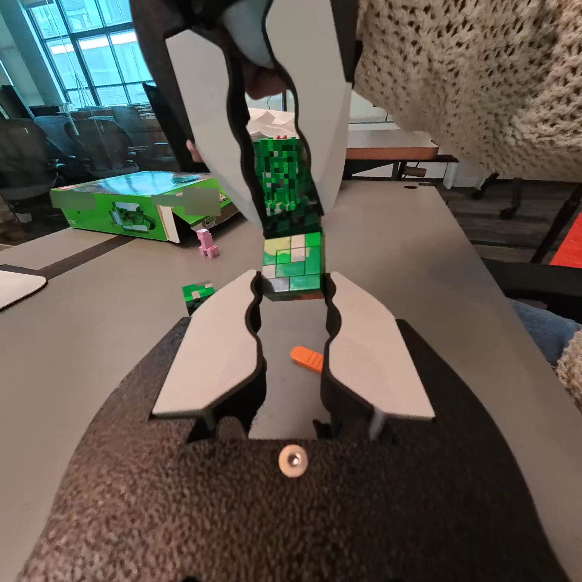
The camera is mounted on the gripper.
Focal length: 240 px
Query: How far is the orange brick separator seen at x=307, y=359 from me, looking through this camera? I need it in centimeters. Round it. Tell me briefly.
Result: In camera coordinates, the orange brick separator seen at x=307, y=359 has a depth of 20 centimeters.
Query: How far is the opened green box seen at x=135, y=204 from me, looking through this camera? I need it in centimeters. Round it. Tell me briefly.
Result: In camera coordinates, the opened green box seen at x=135, y=204 has a depth of 41 centimeters.
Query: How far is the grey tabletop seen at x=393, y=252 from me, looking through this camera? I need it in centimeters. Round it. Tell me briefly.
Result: In camera coordinates, the grey tabletop seen at x=393, y=252 has a depth of 37 centimeters.
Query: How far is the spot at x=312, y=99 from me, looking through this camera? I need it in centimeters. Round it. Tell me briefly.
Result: In camera coordinates, the spot at x=312, y=99 has a depth of 11 centimeters.
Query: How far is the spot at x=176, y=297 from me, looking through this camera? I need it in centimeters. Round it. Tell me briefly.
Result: In camera coordinates, the spot at x=176, y=297 has a depth of 29 centimeters.
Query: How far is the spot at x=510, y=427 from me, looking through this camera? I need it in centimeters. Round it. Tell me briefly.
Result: In camera coordinates, the spot at x=510, y=427 has a depth of 16 centimeters.
